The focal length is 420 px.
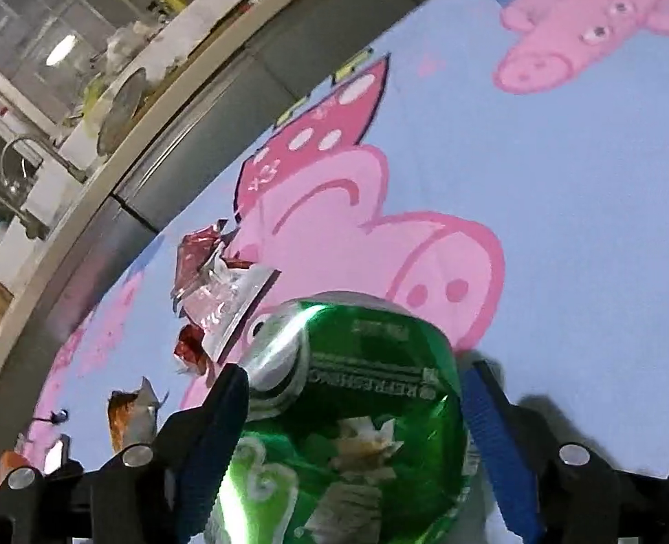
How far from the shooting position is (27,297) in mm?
712

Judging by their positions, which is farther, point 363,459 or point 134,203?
point 134,203

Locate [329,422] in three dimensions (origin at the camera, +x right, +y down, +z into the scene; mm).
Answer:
(-2, 44, 118)

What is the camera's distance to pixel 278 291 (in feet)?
0.847

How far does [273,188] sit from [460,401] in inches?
10.51

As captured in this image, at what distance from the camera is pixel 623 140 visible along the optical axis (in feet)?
0.474

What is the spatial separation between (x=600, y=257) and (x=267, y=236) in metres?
0.227

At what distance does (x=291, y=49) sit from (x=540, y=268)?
76.9 cm

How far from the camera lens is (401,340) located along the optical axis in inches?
5.06

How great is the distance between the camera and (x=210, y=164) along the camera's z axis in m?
0.781

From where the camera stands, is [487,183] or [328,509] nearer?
[328,509]

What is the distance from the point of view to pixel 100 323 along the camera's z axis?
1.826 ft

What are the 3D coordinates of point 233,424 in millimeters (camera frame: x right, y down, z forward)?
(-27, 40, 104)

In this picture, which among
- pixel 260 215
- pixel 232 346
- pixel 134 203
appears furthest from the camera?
pixel 134 203

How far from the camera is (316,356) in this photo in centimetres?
12.8

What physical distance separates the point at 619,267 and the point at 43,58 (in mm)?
1673

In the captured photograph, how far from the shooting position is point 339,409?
119mm

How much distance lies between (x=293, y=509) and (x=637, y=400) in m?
0.106

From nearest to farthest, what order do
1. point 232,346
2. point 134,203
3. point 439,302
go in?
point 439,302 → point 232,346 → point 134,203

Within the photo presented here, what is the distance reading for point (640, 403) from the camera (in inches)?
3.86

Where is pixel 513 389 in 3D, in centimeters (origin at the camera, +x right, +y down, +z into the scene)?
(6.1, 4.0, 13.1)

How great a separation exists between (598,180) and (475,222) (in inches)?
2.33

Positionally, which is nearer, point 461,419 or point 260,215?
point 461,419
